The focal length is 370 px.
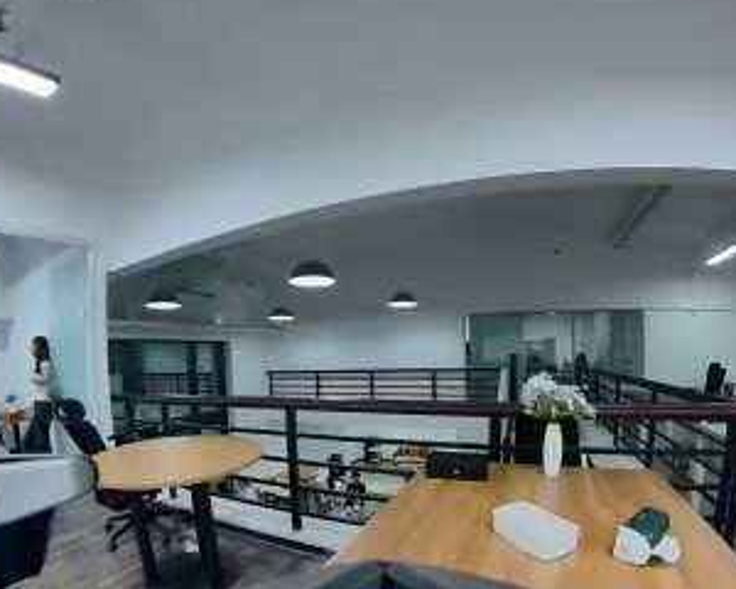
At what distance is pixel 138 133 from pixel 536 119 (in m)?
3.559

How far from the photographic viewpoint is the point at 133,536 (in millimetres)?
2092

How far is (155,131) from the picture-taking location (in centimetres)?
328.8

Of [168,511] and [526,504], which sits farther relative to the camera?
[168,511]

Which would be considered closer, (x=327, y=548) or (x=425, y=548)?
(x=425, y=548)

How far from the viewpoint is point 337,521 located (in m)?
2.062

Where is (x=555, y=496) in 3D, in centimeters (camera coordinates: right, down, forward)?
(64.8, 66.9, 104.2)

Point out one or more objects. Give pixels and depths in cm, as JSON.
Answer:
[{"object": "container", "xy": [533, 533], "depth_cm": 74.0}]

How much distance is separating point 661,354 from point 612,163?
5885 mm

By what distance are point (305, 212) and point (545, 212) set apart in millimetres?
4534

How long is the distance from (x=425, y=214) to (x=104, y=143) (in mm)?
4348

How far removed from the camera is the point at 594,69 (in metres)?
1.762

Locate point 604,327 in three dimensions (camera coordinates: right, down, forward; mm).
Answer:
(4612, 473, 6472)

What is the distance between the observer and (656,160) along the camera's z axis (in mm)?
1557

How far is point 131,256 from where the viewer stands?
316.8cm

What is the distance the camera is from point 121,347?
21.451 ft

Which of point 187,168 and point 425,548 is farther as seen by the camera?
point 187,168

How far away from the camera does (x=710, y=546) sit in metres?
0.575
